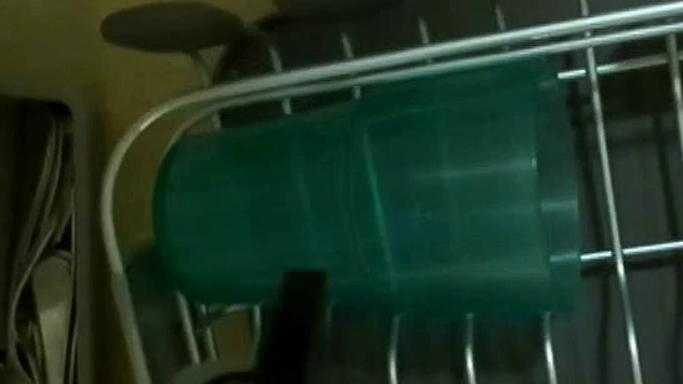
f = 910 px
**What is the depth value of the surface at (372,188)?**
Close to 29.9 cm.

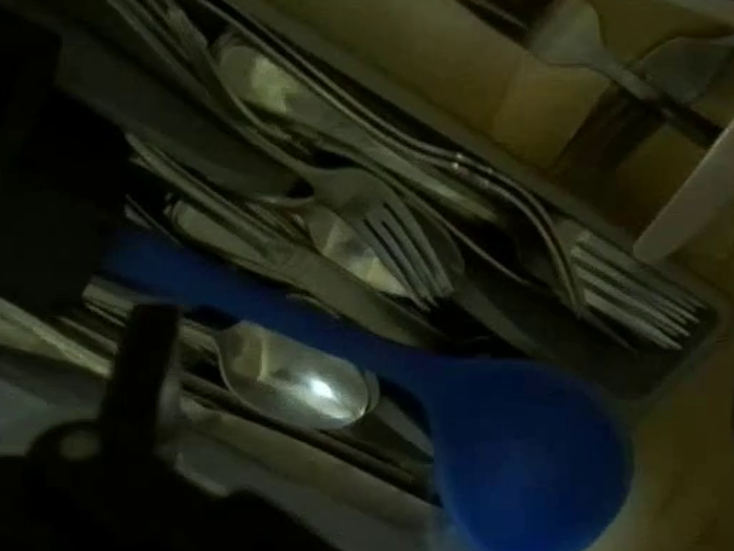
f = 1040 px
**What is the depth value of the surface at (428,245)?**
Close to 40.0 cm.

